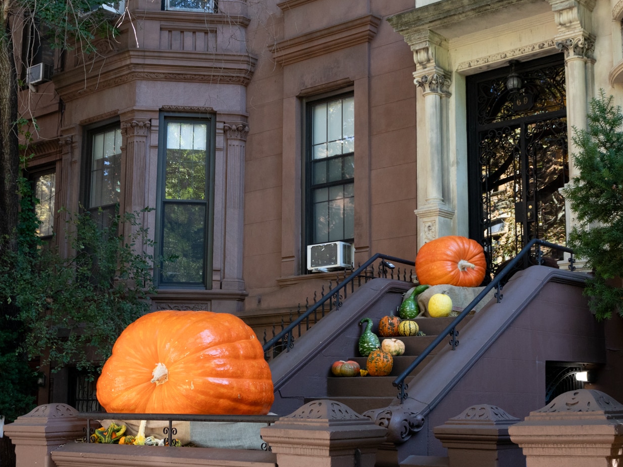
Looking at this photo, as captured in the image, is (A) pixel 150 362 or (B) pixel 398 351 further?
(B) pixel 398 351

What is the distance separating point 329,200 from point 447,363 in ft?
19.0

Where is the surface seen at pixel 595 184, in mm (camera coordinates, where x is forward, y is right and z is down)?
(6599, 2061, -354)

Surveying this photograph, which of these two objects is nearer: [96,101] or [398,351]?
[398,351]

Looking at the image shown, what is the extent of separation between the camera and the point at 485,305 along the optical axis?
31.3ft

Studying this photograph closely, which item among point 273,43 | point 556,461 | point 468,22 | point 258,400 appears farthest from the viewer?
point 273,43

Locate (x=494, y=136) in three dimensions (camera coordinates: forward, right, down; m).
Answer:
(12.74, 2.56, -1.36)

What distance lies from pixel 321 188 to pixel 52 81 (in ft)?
18.1

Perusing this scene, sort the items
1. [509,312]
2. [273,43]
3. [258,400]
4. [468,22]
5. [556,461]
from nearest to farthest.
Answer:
[556,461] < [258,400] < [509,312] < [468,22] < [273,43]

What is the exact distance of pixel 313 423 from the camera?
5235 millimetres

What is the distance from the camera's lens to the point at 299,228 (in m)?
13.8

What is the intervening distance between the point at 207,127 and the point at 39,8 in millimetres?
3253

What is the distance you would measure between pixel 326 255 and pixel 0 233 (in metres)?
4.66

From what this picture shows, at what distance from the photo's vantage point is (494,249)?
12567 mm

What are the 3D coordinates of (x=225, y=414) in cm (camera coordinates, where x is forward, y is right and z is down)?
(615, -59, 123)

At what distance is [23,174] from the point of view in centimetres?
1720

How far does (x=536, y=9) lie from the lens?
38.6 feet

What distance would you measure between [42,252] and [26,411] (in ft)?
8.28

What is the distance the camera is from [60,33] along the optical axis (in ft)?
48.4

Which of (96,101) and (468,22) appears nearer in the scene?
(468,22)

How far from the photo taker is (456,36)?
12673mm

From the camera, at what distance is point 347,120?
545 inches

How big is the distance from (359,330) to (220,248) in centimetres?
461
